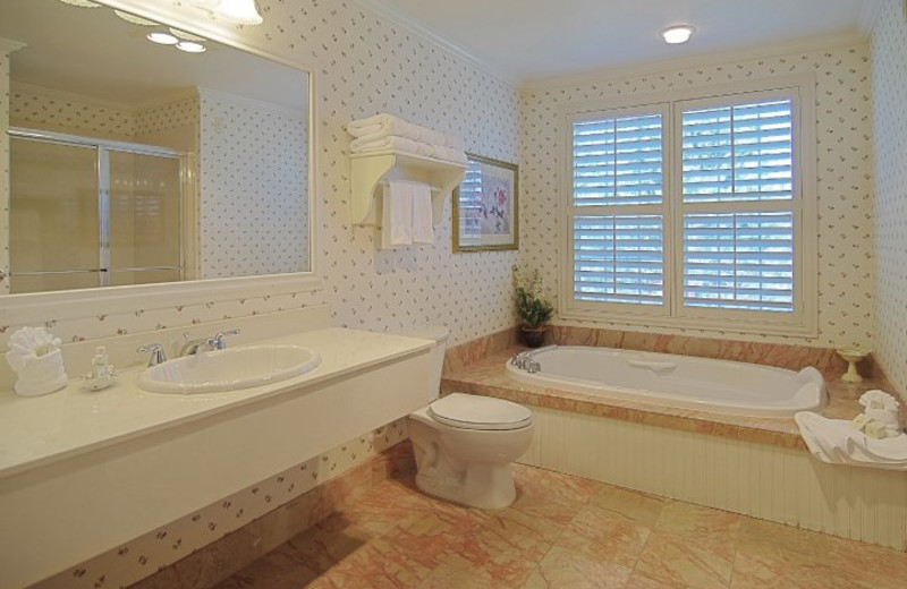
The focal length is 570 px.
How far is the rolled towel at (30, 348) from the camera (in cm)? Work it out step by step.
Opposite edges: (8, 363), (59, 338)
Real size ≈ 14.7 cm
Size in the image = √((59 − 8)² + (363 − 338)²) = 57 px
Distance from the camera = focal length × real size / size in the image = 570 × 14.7 / 57 = 147.0 cm
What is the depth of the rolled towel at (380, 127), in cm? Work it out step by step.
Opposite edges: (346, 126), (424, 127)
Real size ≈ 35.2 cm
Size in the image = √((424 − 346)² + (127 − 126)²) = 78 px
Distance from the camera = focal length × real size / size in the image = 570 × 35.2 / 78 = 257.2 cm
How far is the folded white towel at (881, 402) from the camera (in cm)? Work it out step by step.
Opposite edges: (858, 399), (899, 403)
Real size ≈ 17.0 cm
Size in the image = √((899 − 858)² + (403 − 399)²) = 41 px
Distance from the camera = focal length × real size / size in the image = 570 × 17.0 / 41 = 236.3 cm
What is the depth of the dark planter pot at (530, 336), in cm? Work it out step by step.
Opposite edges: (517, 335), (546, 335)
Real size ≈ 20.9 cm
Size in the image = 546 − 517 = 29 px
Distance from the camera = focal length × real size / size in the image = 570 × 20.9 / 29 = 410.8 cm
